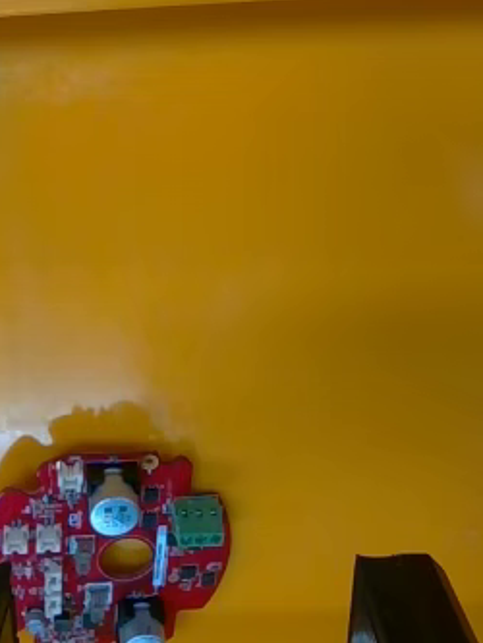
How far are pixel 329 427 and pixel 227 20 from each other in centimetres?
13.8

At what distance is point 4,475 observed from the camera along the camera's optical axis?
266 millimetres

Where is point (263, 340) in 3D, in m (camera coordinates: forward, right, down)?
(0.246, 0.007, 0.006)

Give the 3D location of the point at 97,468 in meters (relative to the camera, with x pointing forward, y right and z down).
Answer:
(0.256, -0.048, 0.048)

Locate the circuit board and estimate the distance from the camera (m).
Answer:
(105, 555), 0.275 m

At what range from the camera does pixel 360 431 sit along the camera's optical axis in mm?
266

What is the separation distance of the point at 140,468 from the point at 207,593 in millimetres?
63

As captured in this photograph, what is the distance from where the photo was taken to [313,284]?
23.8cm

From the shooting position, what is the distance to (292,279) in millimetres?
237

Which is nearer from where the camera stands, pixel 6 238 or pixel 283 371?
pixel 6 238

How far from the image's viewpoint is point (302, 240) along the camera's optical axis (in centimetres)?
23.1

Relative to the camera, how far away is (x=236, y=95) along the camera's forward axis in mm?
208

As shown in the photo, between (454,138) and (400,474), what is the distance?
0.12 m

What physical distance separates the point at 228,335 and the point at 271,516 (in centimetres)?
7.5

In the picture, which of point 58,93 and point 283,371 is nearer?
point 58,93

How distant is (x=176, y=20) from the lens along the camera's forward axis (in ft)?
0.65

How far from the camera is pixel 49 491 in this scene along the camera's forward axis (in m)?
0.26

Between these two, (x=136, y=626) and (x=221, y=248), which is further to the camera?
(x=136, y=626)
